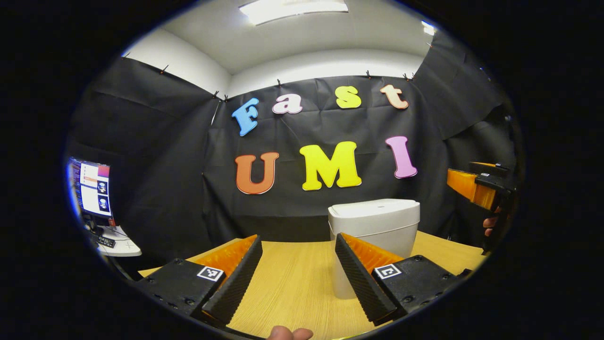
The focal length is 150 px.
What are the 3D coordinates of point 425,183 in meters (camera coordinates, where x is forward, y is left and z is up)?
(0.681, -0.771, -0.072)

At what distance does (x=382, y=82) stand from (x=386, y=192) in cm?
101.2

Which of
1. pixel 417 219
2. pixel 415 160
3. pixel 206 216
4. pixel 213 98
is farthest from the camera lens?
pixel 213 98

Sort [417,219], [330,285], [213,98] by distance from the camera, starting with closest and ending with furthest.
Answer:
[417,219]
[330,285]
[213,98]

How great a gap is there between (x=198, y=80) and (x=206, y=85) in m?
0.127

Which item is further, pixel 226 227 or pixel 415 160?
pixel 226 227

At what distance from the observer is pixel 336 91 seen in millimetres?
943

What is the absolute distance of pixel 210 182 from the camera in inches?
35.61

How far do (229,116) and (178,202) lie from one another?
2.743ft

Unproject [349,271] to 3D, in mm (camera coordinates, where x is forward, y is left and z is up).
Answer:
(92, -40, -90)

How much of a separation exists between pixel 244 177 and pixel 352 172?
2.170 ft

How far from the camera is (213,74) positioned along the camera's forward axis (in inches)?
48.03

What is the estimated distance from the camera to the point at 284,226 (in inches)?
31.33

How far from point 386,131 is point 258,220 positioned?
100.8cm

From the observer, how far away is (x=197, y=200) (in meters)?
0.824

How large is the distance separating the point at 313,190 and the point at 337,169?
193 millimetres

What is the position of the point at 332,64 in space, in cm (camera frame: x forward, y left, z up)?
(116.6, -34.5, 129.9)

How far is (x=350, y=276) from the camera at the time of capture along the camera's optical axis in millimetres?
88

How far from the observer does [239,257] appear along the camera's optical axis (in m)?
0.094

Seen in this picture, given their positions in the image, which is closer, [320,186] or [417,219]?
[417,219]

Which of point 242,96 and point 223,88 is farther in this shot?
point 223,88

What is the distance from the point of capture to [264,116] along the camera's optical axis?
0.999 metres

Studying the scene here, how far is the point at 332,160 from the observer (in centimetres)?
85.0
